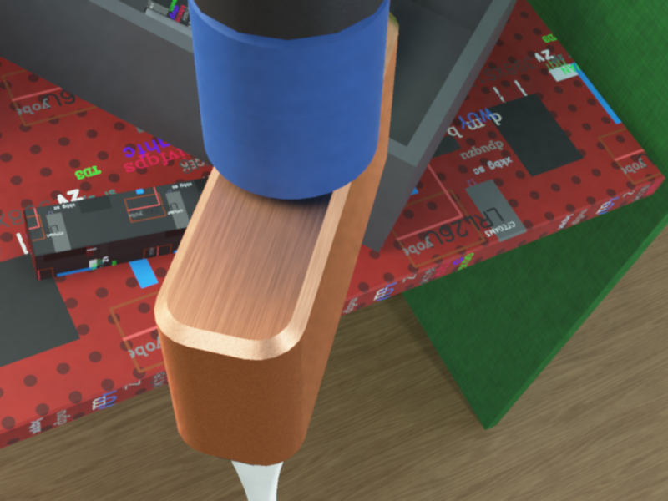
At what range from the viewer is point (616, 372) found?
158.7 centimetres

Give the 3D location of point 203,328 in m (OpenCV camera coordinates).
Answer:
(-0.030, 0.018, 0.232)

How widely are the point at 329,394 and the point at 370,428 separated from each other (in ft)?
0.253

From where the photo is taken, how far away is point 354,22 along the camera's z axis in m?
0.215

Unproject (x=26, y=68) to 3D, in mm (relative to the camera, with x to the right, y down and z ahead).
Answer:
(-264, -157, 867)

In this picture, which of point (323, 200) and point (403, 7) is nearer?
point (323, 200)

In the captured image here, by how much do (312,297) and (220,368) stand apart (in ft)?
0.090

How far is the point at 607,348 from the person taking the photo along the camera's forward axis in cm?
160.8

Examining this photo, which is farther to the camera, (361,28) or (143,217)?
(143,217)

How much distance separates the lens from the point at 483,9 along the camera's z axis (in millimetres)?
972

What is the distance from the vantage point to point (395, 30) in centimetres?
30.3

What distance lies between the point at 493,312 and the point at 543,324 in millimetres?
106

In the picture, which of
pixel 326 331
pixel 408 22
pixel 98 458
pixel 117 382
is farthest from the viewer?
pixel 98 458

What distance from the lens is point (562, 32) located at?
41.93 inches

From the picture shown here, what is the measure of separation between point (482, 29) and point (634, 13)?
219 mm

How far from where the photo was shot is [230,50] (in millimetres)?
220

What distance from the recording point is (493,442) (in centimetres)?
148.1
